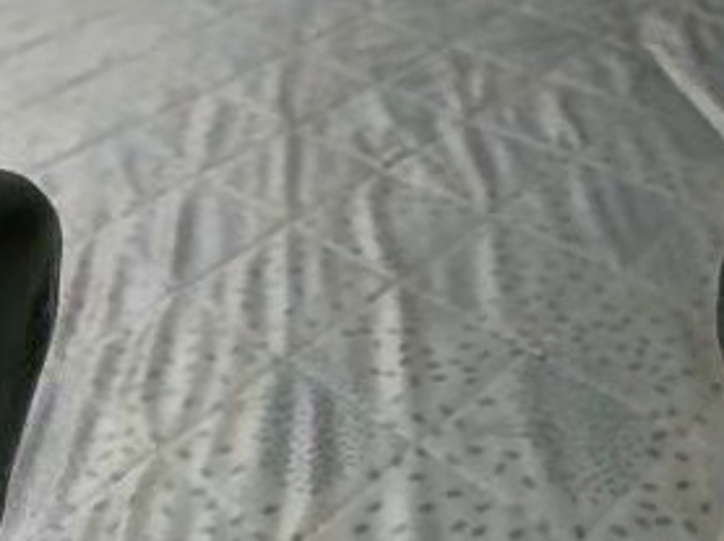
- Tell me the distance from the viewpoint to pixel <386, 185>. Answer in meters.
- Roughly 0.769 m.
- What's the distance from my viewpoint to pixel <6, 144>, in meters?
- Roughly 0.835 m.
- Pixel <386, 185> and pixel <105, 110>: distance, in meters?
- Roughly 0.260 m.
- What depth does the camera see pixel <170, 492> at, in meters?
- Roughly 0.567 m.
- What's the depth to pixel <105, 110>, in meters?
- Roughly 0.866 m.
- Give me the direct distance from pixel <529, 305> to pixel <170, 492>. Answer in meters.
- Roughly 0.247 m.
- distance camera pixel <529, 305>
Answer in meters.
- Roughly 0.667 m.
